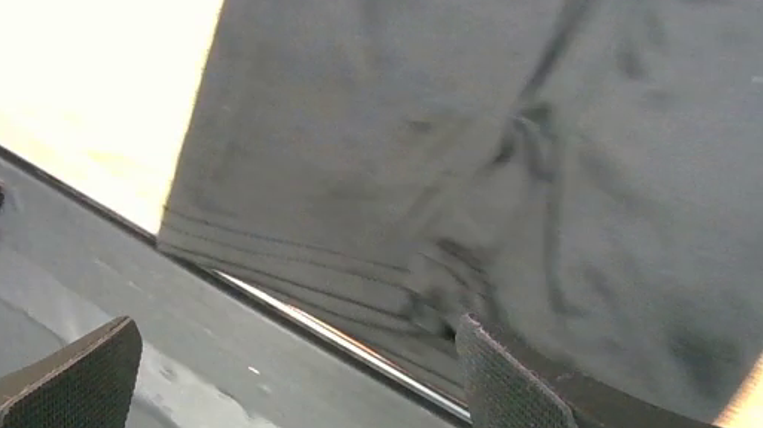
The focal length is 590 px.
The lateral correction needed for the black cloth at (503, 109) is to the right.
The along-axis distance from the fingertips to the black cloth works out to 3 inches.
